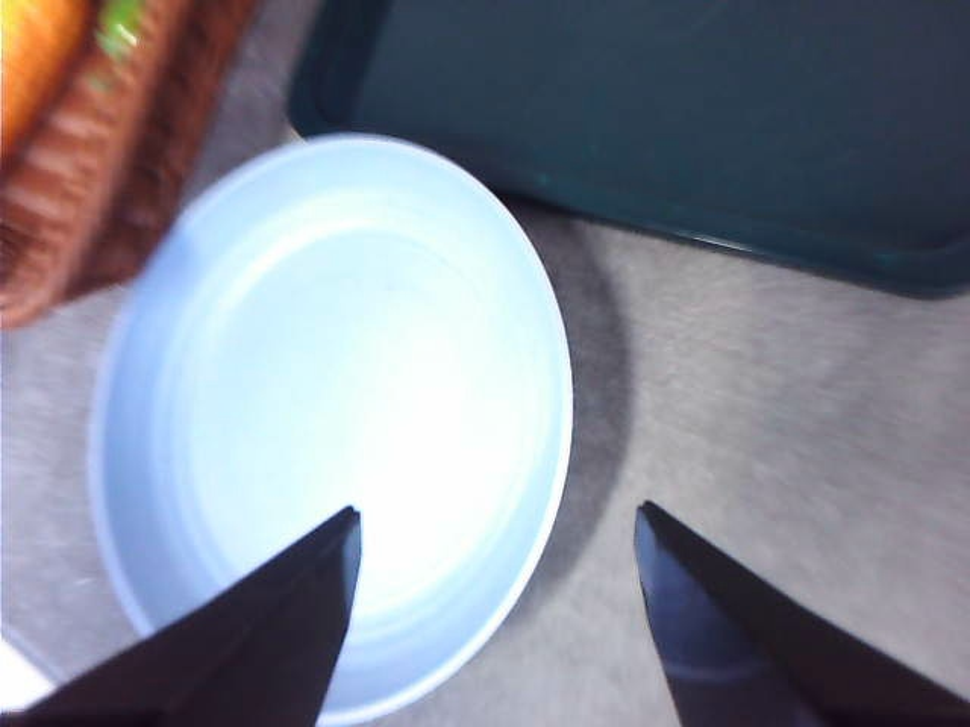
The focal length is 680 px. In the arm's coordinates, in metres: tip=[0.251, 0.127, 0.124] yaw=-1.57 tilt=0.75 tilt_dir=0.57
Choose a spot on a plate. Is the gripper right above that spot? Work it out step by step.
Plate: pixel (334, 394)
Where the gripper would land: (640, 529)
Offset right in the picture ≈ -0.114 m
Offset up in the picture ≈ 0.049 m
Picture right, in the arm's axes = (cos(yaw), sin(yaw)) = (cos(-1.57), sin(-1.57)) = (0.001, -1.000)
Picture up, in the arm's axes = (-sin(yaw), cos(yaw)) = (1.000, 0.001)
Move = offset right × picture right + offset up × picture up = -0.114 × (0.001, -1.000) + 0.049 × (1.000, 0.001) = (0.049, 0.114) m
New position = tip + move = (0.251, 0.127) + (0.049, 0.114) = (0.300, 0.241) m
Length of the move = √(0.049² + 0.114²) = 0.124 m
Lined up (within 0.02 m)? 0.124 ≥ 0.02, so no
